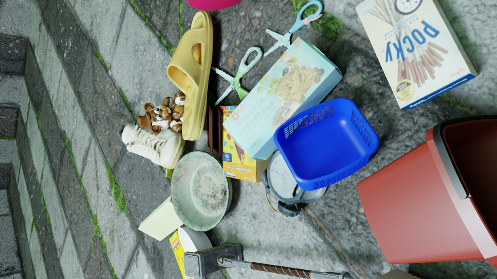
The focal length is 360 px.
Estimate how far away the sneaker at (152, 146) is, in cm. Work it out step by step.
Edges: (121, 130), (182, 153)
Real size across the view: about 15.2 cm
Apparent size = sqrt((182 - 121)^2 + (153 - 130)^2) = 65 px
Distance = focal length * real size / apparent size = 360 * 15.2 / 65 = 84.2 cm
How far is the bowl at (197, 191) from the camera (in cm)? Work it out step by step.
Edges: (200, 150), (201, 231)
Real size across the view: about 16.1 cm
Apparent size = sqrt((201 - 200)^2 + (231 - 150)^2) = 81 px
Distance = focal length * real size / apparent size = 360 * 16.1 / 81 = 71.6 cm
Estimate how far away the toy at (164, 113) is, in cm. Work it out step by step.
Edges: (137, 117), (182, 117)
Real size across the view: about 9.9 cm
Apparent size = 182 - 137 = 45 px
Distance = focal length * real size / apparent size = 360 * 9.9 / 45 = 79.2 cm
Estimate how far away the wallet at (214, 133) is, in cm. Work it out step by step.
Edges: (213, 105), (213, 156)
Real size across the view: about 9.7 cm
Apparent size = 156 - 105 = 51 px
Distance = focal length * real size / apparent size = 360 * 9.7 / 51 = 68.5 cm
